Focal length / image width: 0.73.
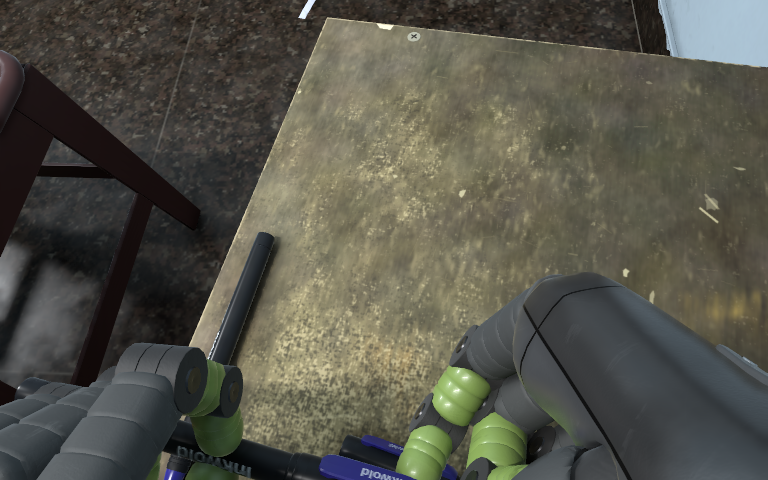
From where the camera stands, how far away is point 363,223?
0.996 feet

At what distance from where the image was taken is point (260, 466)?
16.8 cm

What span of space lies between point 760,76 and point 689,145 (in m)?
0.07

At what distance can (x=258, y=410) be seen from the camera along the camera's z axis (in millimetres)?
263

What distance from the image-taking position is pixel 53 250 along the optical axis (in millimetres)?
722

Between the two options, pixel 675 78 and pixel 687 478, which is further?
pixel 675 78

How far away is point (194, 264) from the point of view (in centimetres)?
69.3

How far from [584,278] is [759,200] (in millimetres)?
215

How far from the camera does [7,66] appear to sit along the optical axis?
1.468 feet

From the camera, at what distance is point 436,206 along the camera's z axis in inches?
11.97

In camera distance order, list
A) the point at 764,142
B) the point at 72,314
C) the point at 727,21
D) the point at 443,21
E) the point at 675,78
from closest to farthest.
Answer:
1. the point at 764,142
2. the point at 675,78
3. the point at 727,21
4. the point at 72,314
5. the point at 443,21

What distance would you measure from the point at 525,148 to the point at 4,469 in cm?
27.4

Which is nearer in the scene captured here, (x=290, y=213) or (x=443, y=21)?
(x=290, y=213)

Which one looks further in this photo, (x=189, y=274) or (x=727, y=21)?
(x=189, y=274)

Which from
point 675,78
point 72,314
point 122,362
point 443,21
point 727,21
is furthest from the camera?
point 443,21

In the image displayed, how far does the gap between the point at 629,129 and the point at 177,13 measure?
0.81 meters

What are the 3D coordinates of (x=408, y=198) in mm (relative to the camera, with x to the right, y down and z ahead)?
(13, -23, 308)

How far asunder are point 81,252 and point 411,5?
0.58 m

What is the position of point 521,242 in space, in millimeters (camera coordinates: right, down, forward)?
(70, 1, 290)

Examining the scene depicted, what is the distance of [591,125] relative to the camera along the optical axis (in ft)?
1.04

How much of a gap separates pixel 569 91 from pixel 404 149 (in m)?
0.10

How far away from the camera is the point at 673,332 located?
104 mm

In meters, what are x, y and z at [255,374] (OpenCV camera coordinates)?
(-0.061, 0.064, 0.271)
